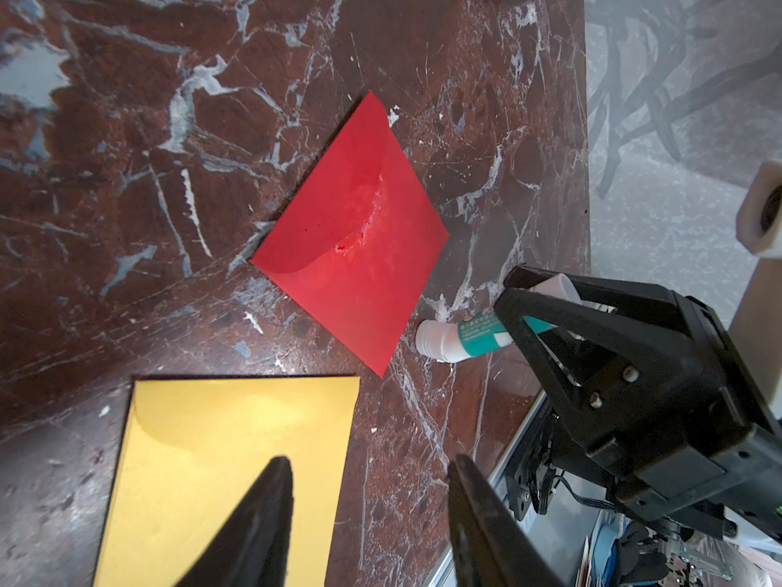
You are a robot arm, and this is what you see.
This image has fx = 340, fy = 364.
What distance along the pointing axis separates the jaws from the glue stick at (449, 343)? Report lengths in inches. Approx. 4.5 inches
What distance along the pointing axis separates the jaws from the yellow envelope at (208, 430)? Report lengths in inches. Approx. 1.4 inches
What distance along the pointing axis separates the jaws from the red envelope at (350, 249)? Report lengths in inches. Approx. 4.3 inches
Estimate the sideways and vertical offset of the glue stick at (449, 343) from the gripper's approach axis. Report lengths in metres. 0.050 metres right, 0.044 metres down
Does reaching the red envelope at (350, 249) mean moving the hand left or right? Left
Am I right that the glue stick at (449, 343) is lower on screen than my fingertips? No
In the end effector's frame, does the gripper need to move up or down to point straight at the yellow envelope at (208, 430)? Down
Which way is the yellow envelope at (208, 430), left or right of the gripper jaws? Left
